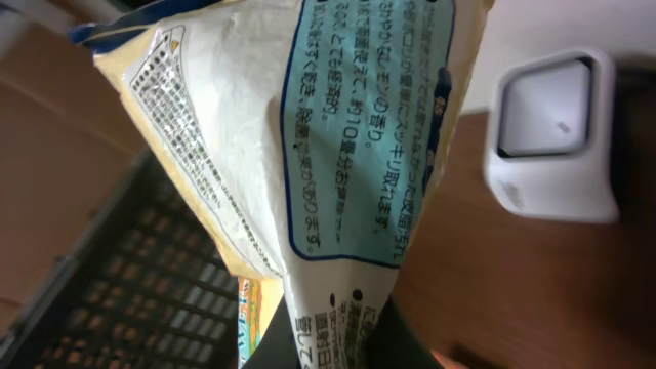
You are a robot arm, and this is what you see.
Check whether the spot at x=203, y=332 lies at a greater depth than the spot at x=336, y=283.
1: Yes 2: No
1
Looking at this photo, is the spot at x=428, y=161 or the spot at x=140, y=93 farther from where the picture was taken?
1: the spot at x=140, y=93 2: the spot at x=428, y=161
1
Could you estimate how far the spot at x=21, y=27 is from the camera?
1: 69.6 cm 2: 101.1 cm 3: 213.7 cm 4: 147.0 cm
1
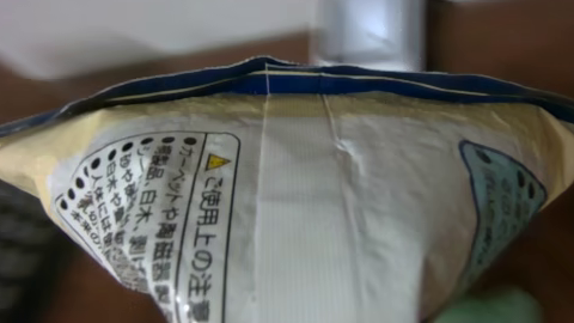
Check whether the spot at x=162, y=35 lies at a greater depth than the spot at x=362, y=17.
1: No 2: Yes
2
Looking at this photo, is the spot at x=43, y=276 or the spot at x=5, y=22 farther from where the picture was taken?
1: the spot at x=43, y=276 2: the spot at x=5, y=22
2
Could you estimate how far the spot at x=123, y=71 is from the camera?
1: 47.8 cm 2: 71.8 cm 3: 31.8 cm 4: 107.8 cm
2
